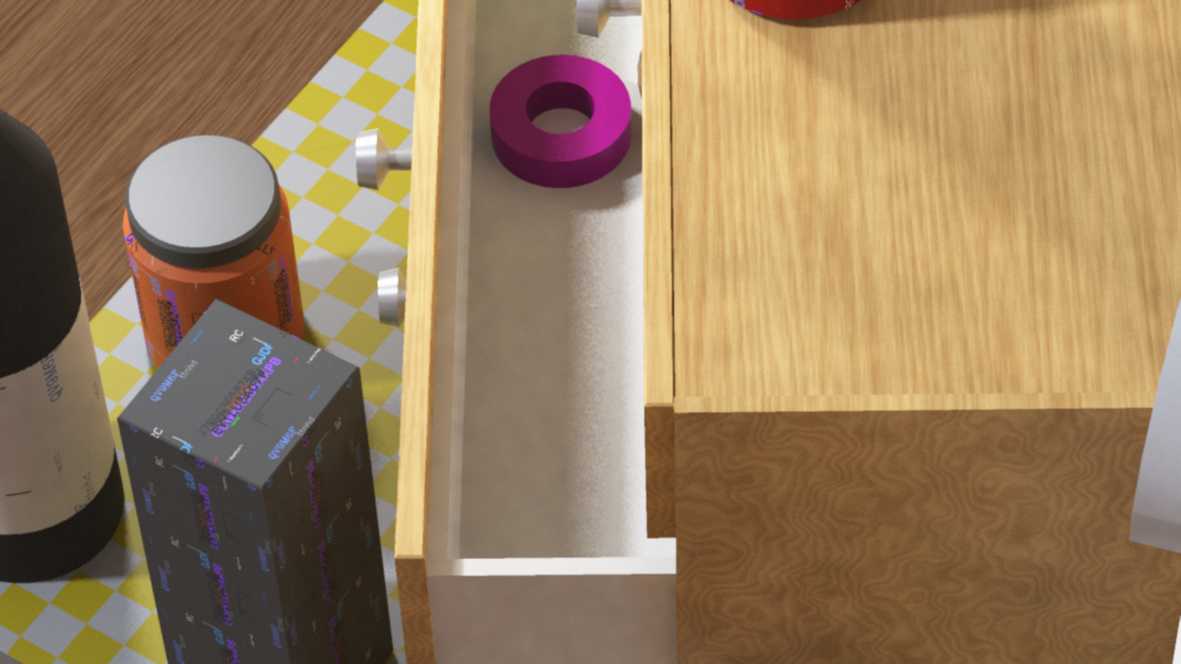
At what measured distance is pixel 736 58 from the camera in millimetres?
1530

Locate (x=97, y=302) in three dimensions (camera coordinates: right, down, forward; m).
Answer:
(-0.356, -0.021, 2.744)

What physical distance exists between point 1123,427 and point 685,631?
0.215 meters

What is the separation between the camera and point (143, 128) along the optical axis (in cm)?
284.5

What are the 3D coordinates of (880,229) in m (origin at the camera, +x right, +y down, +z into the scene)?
(0.113, -0.040, 1.474)

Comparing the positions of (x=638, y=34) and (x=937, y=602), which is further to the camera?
(x=638, y=34)

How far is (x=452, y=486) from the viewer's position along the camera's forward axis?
1.579 metres

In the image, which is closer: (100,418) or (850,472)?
(850,472)

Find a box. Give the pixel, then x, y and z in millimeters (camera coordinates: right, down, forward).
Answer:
[257, 500], at (-134, 68, 1528)

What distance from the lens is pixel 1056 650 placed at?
1550 millimetres

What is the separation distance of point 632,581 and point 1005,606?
15.0 centimetres

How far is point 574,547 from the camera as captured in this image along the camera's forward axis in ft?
5.332

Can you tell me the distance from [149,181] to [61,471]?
0.148 m

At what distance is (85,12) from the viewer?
2.919 meters

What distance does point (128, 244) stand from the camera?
69.29 inches

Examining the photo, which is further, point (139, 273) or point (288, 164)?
point (288, 164)

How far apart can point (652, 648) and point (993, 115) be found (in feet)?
0.865

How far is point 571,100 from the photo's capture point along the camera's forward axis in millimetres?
1771
